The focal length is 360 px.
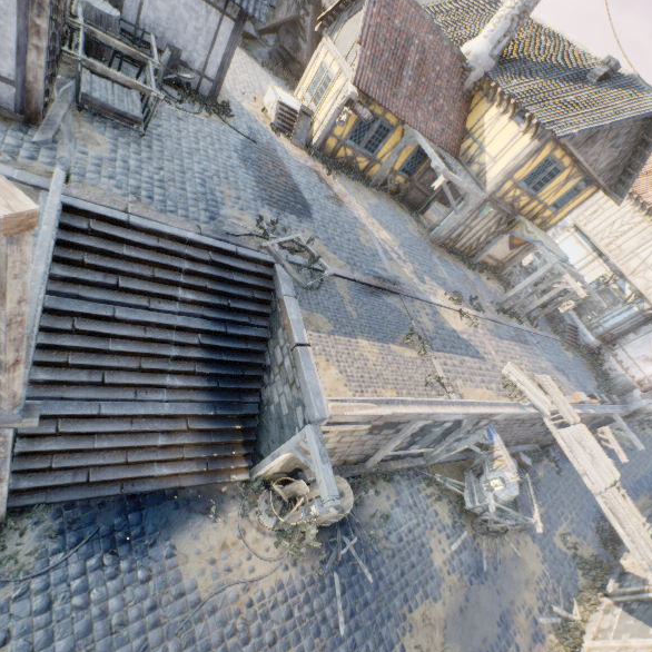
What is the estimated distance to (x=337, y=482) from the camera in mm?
9045

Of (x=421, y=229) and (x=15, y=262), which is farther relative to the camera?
(x=421, y=229)

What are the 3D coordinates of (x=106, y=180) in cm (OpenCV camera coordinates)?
(-447, -294, 723)

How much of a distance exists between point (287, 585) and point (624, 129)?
19.5 m

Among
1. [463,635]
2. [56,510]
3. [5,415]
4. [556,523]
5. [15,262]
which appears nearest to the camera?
[15,262]

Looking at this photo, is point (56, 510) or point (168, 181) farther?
point (168, 181)

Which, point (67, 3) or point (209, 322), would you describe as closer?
point (209, 322)

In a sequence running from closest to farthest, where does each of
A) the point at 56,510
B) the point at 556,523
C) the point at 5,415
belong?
1. the point at 5,415
2. the point at 56,510
3. the point at 556,523

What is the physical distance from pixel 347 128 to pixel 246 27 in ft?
29.7

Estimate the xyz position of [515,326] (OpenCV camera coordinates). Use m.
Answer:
(8.79, 0.05, 16.71)

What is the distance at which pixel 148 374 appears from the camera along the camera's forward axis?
7.21 metres

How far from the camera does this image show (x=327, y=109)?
14281 mm

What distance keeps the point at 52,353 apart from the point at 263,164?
335 inches

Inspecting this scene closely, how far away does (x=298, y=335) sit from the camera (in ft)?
25.6

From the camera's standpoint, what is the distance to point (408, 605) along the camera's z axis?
9.03 m

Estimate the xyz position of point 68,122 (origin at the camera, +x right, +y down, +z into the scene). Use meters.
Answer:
(-5.46, -4.28, 7.54)

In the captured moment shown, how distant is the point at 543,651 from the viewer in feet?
34.9

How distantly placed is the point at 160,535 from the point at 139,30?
43.5ft

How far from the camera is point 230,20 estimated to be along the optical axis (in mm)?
10743

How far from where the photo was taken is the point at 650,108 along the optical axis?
13.3m

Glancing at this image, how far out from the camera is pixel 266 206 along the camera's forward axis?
1030 centimetres

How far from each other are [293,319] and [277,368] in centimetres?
121

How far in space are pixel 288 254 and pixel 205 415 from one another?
4.50 meters
